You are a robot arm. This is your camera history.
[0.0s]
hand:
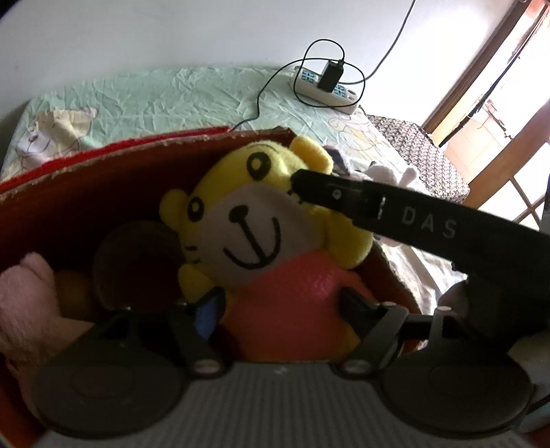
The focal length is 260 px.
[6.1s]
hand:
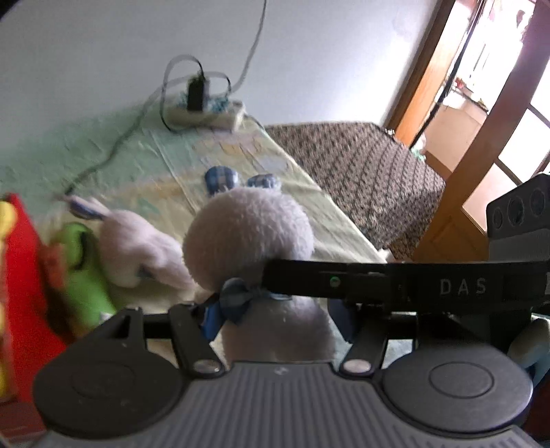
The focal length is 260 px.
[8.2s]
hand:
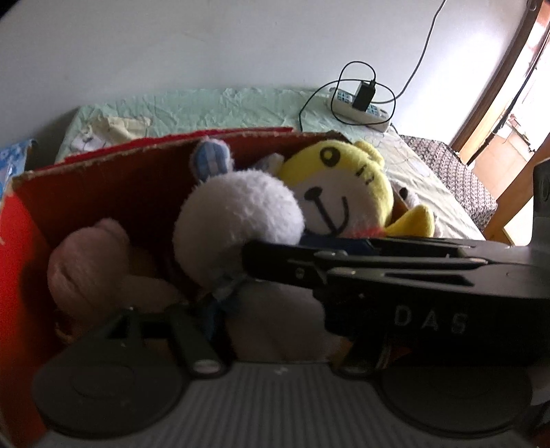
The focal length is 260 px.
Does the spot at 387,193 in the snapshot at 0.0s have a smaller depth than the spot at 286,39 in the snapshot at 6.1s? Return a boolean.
true
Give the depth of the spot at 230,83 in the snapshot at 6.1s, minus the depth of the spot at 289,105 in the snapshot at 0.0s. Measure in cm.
13.7cm
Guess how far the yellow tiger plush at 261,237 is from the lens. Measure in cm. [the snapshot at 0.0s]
approximately 14.0cm
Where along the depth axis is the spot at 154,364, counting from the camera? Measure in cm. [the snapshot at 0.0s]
approximately 5.6cm
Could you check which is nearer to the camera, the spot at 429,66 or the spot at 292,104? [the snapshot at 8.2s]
the spot at 292,104
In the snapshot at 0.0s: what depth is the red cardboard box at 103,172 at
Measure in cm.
approximately 12.6cm
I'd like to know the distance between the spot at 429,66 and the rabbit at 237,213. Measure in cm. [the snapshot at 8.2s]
approximately 98.1cm
